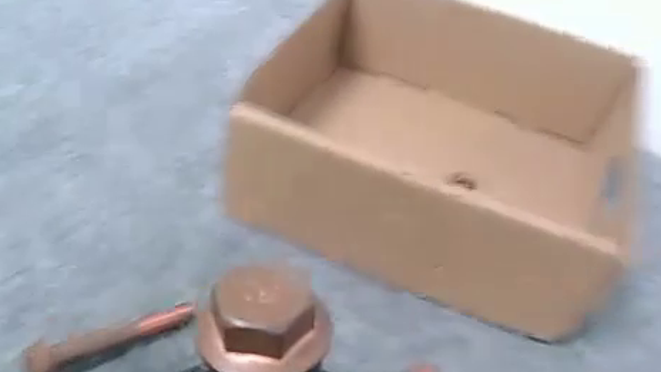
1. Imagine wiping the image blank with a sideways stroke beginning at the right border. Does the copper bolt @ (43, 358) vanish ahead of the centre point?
no
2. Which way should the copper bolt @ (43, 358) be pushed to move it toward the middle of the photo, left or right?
right
